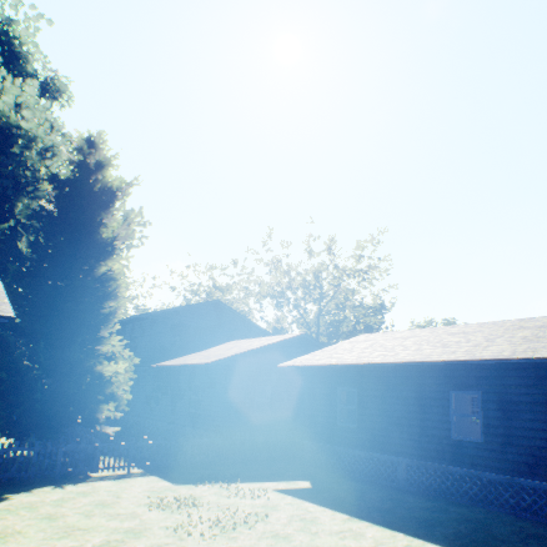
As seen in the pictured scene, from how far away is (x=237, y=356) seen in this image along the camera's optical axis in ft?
65.3

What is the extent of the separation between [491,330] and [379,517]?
9080 mm

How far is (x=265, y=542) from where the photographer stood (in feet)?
27.0

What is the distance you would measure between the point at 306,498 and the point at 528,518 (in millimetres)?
6389

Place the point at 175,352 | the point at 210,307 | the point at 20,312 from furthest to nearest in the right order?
the point at 210,307, the point at 175,352, the point at 20,312

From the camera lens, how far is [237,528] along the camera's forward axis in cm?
901

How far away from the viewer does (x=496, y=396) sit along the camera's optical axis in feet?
40.3

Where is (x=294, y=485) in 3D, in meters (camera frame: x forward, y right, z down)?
(13.69, 0.74, 7.68)

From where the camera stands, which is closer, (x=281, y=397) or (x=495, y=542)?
(x=495, y=542)

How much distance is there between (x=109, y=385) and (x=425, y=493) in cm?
1312

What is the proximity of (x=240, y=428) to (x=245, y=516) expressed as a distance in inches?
393

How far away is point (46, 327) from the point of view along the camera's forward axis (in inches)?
670

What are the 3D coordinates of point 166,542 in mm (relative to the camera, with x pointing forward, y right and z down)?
(7997, -2295, 5794)

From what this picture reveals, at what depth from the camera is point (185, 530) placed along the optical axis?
343 inches

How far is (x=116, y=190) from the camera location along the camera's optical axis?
19.9 metres

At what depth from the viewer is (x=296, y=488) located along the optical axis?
1316 cm

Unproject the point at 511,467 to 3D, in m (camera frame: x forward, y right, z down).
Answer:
(11.46, 7.12, 5.85)

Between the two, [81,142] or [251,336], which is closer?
[81,142]

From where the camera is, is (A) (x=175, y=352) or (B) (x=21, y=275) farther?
(A) (x=175, y=352)

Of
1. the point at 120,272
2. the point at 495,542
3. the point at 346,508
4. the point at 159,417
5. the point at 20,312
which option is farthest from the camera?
the point at 159,417

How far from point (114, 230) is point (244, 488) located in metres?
14.4

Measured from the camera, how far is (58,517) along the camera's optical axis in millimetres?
9231

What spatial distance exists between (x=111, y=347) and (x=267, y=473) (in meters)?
8.96
